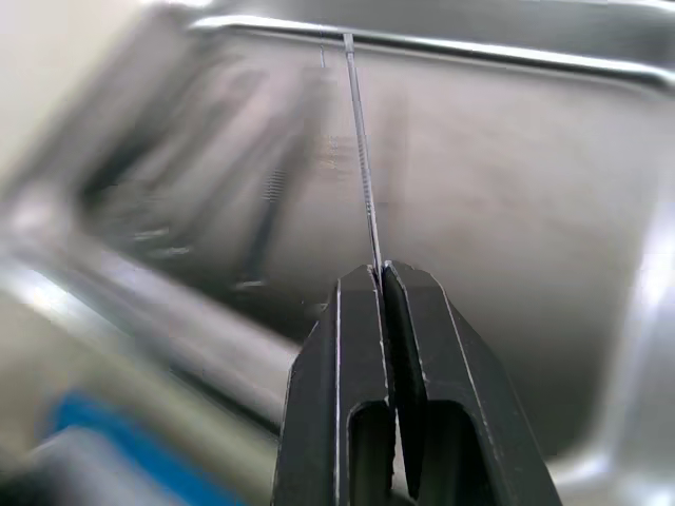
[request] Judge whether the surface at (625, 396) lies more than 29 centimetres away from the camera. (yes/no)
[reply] no
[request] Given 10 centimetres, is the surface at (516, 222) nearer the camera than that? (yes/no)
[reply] no
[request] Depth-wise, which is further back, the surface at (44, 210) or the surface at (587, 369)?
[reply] surface at (44, 210)
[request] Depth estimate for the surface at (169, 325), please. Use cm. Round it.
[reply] 18
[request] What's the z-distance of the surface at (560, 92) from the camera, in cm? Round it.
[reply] 19
